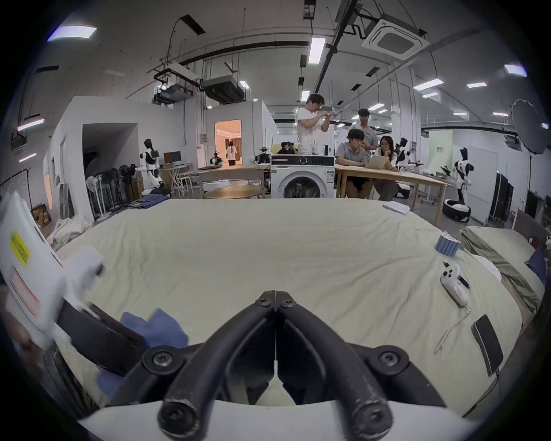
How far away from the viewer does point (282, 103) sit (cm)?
712.8
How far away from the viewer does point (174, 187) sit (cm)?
411.7
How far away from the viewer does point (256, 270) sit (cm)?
38.2
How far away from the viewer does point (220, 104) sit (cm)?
517.7
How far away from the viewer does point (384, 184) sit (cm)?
186.9
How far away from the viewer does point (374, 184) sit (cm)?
202.2
